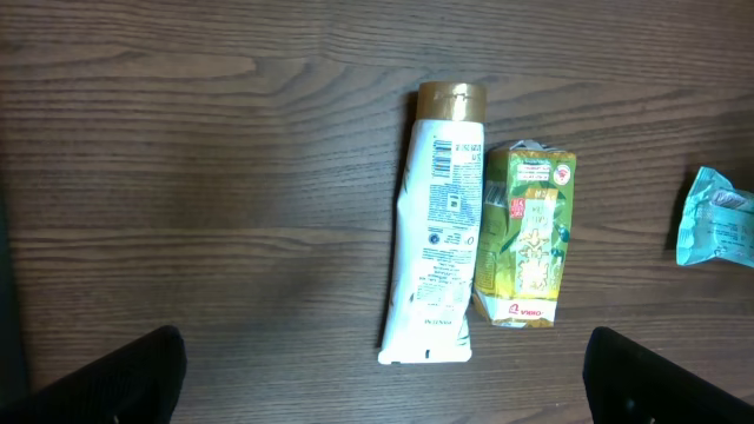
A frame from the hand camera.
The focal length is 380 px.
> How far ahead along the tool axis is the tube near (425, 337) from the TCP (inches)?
6
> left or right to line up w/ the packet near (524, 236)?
right
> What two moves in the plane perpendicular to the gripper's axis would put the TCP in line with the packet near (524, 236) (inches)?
right by 4, down by 2
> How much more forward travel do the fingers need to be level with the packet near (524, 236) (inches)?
6
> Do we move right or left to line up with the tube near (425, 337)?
right
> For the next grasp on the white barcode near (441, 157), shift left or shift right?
right
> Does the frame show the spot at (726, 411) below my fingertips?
yes
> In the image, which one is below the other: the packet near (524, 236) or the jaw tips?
the jaw tips
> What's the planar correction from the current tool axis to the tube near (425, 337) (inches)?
right by 1, down by 5
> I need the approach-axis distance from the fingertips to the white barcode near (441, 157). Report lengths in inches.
7
